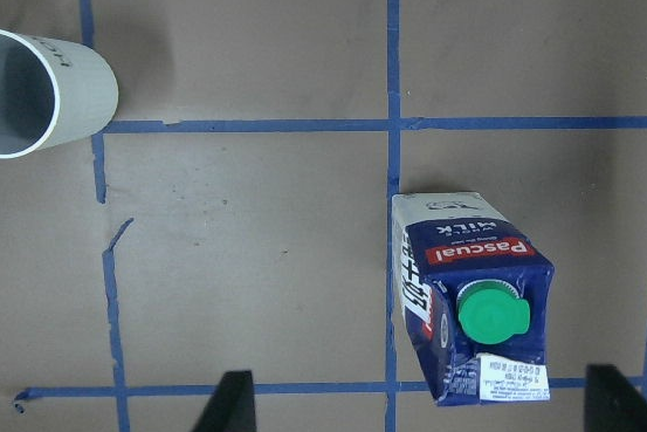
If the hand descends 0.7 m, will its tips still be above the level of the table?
No
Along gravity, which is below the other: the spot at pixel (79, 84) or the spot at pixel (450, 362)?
spot at pixel (79, 84)
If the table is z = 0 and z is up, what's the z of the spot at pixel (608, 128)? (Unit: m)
0.000
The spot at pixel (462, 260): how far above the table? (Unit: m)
0.177
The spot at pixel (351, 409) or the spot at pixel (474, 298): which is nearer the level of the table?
spot at pixel (351, 409)
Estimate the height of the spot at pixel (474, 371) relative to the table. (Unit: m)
0.195
